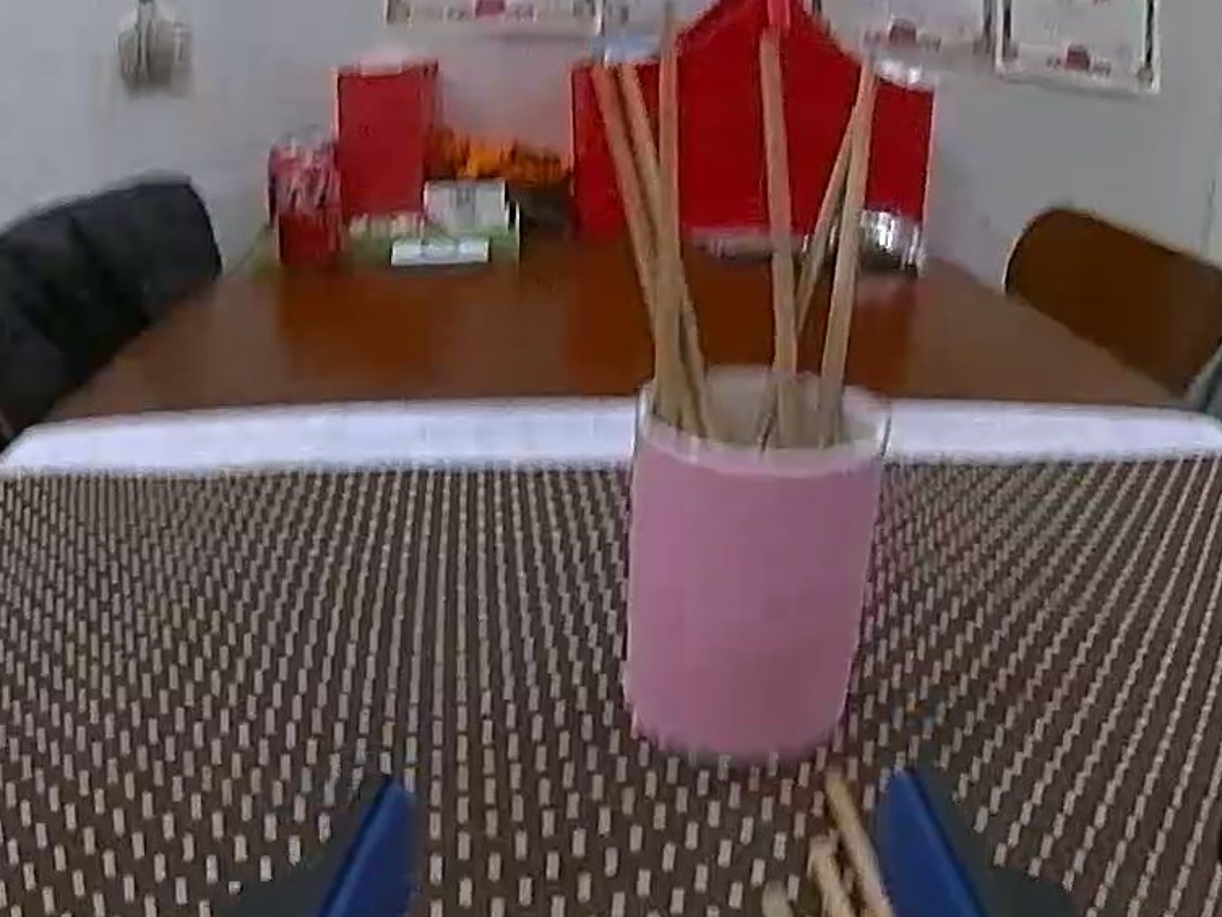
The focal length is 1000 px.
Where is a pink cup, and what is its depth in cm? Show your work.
Location: (745, 599)
Opposite edges: (628, 568), (867, 576)
Apparent size = √((867 - 628)² + (576 - 568)²) = 239 px
True size ≈ 7.7 cm
Distance = focal length · true size / apparent size = 1000 · 7.7 / 239 = 32.2 cm
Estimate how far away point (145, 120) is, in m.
1.135
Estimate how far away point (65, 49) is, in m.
1.067
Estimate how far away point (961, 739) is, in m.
0.345
